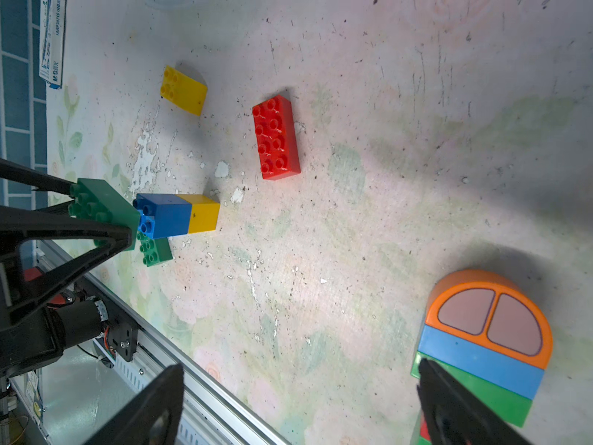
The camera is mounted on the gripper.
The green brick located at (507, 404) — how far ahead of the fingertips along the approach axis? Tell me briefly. 30 millimetres from the fingertips.
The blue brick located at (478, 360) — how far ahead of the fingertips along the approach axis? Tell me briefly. 45 millimetres from the fingertips.
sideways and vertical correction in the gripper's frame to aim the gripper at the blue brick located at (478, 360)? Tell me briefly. Move 114 millimetres to the right and 50 millimetres down.
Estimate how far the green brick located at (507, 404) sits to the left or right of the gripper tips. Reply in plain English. Roughly 128 millimetres to the right for the green brick located at (507, 404).
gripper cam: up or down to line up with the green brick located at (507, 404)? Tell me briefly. I'd say down.
